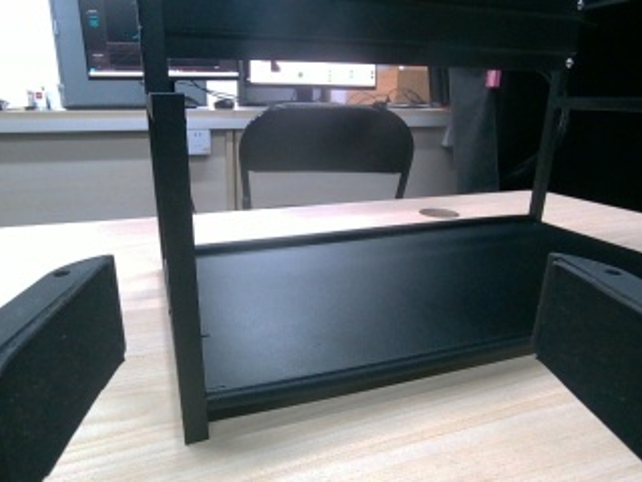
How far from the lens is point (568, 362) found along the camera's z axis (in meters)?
0.088

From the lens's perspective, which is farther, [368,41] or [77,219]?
[77,219]

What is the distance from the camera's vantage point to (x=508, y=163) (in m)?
1.578

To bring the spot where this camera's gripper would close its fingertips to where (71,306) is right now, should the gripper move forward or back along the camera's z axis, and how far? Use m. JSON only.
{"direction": "back", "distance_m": 0.041}

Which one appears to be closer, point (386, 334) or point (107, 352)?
point (107, 352)

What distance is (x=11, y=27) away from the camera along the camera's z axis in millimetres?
3186

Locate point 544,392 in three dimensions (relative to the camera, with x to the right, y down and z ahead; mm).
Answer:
(110, 75, 225)

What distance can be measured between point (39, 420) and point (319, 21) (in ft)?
1.007

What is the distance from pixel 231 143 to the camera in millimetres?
1547

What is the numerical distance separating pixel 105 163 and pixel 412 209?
1.197 metres

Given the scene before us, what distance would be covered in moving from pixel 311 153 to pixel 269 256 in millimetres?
878

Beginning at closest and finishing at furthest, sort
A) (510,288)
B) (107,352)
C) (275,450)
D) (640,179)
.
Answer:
(107,352) < (275,450) < (510,288) < (640,179)

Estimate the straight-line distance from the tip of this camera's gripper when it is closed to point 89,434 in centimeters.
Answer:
14.6

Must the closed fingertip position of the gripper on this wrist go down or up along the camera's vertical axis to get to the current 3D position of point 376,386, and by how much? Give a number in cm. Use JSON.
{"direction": "down", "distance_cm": 6.5}

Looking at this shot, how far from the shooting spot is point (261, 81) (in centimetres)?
184.3

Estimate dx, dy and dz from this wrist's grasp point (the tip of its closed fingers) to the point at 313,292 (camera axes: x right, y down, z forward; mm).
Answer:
(-5, 28, 193)

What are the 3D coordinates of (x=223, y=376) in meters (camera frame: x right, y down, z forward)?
(-0.047, 0.066, 0.208)

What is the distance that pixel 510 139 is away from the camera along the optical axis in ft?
5.110

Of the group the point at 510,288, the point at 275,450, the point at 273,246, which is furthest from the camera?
the point at 273,246

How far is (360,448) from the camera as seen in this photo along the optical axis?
0.605ft

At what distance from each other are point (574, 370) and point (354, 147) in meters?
1.148

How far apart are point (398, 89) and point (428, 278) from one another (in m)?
2.223

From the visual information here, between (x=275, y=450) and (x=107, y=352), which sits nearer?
(x=107, y=352)

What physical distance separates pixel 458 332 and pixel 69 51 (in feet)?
6.665

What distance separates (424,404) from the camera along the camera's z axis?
21.3 centimetres

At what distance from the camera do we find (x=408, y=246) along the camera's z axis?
0.409 meters

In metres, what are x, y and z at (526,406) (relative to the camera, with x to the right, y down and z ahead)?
(0.097, 0.079, 0.214)
